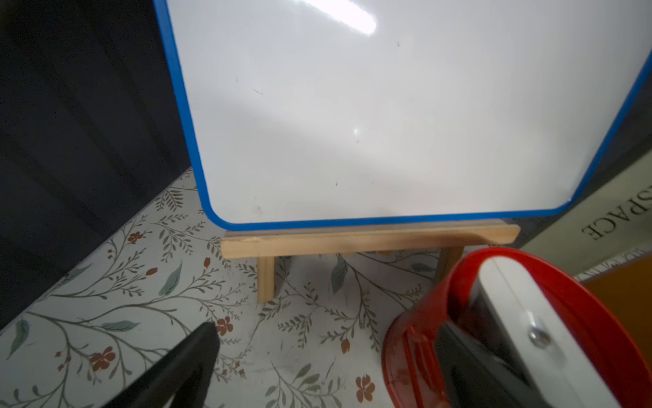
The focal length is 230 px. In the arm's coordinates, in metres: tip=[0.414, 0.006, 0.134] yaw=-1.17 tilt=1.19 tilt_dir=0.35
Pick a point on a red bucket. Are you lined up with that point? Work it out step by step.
Red bucket: at (415, 384)
Spot straight below the gripper: (308, 373)
Offset right in the image ~ 0.065 m
Offset up in the image ~ -0.010 m
Image right, in the arm's axes = (cos(yaw), sin(yaw)) = (cos(-1.17), sin(-1.17)) = (0.390, -0.921)
Image up, in the arm's axes = (-sin(yaw), cos(yaw)) = (0.921, 0.390)
Move = offset right * image right + offset up * image up = 0.065 * (0.390, -0.921) + (-0.010) * (0.921, 0.390) = (0.016, -0.064) m
Goal = tip + move = (0.414, 0.006) + (0.016, -0.064) = (0.430, -0.058) m
Length of the move = sqrt(0.016**2 + (-0.064)**2) = 0.066 m
Lined up (within 0.02 m)? 0.066 >= 0.02, so no
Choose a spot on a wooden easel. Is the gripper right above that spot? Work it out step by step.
Wooden easel: at (449, 235)
Spot straight below the gripper: (308, 373)
Offset right in the image ~ 0.098 m
Offset up in the image ~ 0.072 m
Image right, in the arm's axes = (cos(yaw), sin(yaw)) = (cos(-1.17), sin(-1.17)) = (0.390, -0.921)
Image up, in the arm's axes = (-sin(yaw), cos(yaw)) = (0.921, 0.390)
Move = offset right * image right + offset up * image up = 0.098 * (0.390, -0.921) + 0.072 * (0.921, 0.390) = (0.105, -0.062) m
Goal = tip + move = (0.414, 0.006) + (0.105, -0.062) = (0.519, -0.056) m
Length of the move = sqrt(0.105**2 + (-0.062)**2) = 0.122 m
Lined up (within 0.02 m)? 0.122 >= 0.02, so no
